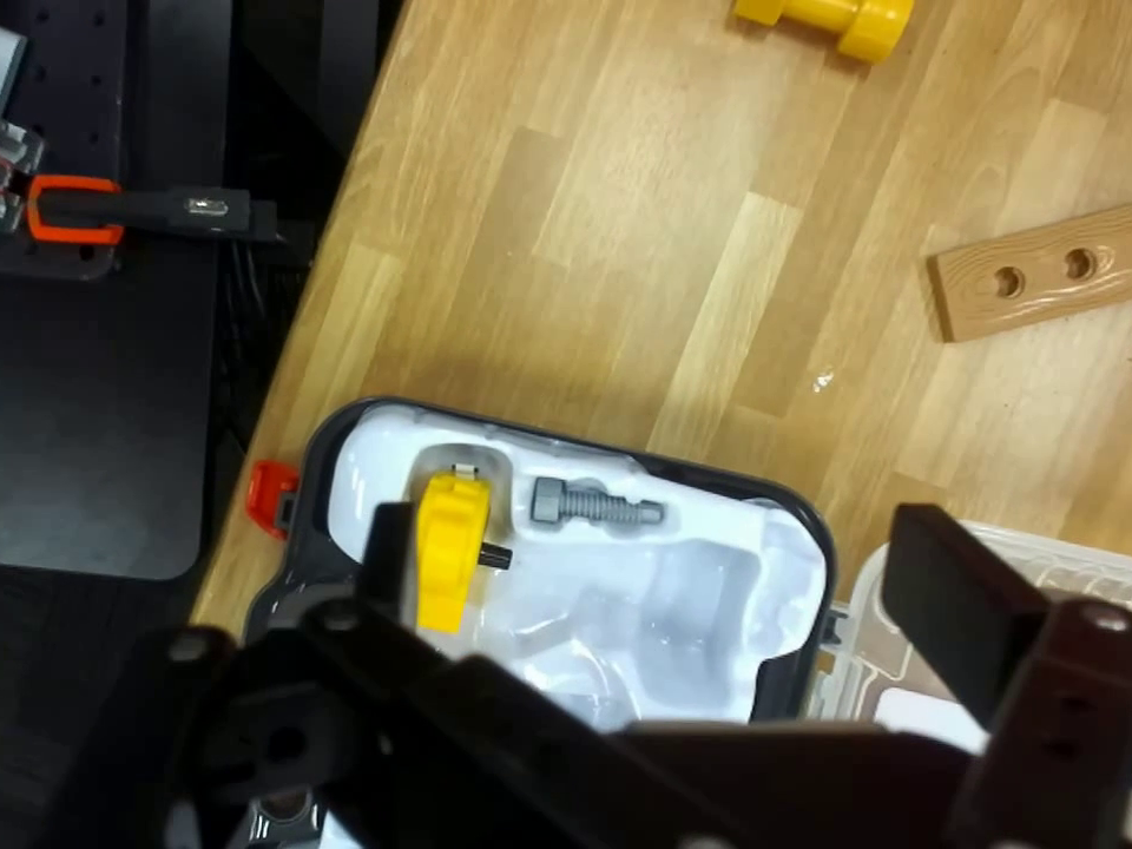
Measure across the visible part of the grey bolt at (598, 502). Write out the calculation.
Physical size ~ 5.2 cm
Edge pixels: (531, 501), (658, 503)
Size in the image = sqrt((658 - 531)**2 + (503 - 501)**2) = 127 px
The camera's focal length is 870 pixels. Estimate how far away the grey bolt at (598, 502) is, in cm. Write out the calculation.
Distance from the camera = focal length * physical size / size in the image = 870 * 5.2 / 127 = 35.6 cm
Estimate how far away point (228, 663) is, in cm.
10.6
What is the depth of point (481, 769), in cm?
8.3
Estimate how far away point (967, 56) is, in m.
0.376
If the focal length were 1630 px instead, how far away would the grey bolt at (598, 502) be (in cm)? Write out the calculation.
Distance from the camera = focal length * physical size / size in the image = 1630 * 5.2 / 127 = 66.7 cm
